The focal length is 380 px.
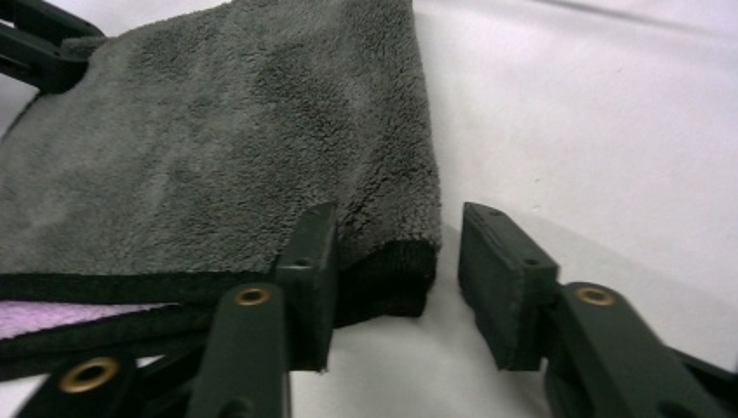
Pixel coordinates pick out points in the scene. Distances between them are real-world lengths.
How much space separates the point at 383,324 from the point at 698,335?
0.077 metres

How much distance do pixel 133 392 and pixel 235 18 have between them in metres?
0.172

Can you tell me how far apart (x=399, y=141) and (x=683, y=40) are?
11.2cm

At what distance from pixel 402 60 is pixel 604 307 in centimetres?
9.1

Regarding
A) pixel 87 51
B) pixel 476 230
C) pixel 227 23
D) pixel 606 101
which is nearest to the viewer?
pixel 476 230

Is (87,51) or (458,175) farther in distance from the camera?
(87,51)

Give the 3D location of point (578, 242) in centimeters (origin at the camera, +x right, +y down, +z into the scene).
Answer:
(6.0, 1.0, 10.8)

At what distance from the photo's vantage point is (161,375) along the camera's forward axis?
6.1 centimetres

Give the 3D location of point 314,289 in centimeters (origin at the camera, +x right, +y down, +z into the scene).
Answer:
(-1.0, 1.5, 6.9)

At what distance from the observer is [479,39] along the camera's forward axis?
0.509ft

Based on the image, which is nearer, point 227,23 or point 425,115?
point 425,115

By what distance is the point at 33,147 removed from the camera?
6.95 inches

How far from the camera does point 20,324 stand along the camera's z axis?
111 millimetres

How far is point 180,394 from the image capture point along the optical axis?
6.1cm

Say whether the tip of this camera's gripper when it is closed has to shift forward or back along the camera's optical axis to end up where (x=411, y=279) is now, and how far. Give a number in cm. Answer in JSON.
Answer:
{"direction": "back", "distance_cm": 2.2}

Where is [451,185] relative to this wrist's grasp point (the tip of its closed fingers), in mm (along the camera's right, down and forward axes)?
(19, -14, 15)

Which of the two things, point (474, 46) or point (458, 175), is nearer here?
point (458, 175)

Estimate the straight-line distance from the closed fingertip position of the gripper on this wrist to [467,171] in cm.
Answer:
3.5

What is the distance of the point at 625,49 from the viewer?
0.438ft

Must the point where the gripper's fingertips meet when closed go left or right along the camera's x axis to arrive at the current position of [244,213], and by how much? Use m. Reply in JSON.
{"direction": "left", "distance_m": 0.043}

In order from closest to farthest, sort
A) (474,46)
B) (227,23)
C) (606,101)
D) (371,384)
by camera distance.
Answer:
1. (371,384)
2. (606,101)
3. (474,46)
4. (227,23)

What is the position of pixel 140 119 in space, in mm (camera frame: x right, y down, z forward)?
(-99, -39, 163)

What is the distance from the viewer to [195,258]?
0.329ft

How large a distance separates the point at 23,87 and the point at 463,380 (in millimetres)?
308

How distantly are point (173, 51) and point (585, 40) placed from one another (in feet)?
0.586

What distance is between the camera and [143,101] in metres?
0.168

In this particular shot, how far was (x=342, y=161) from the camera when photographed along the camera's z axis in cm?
10.5
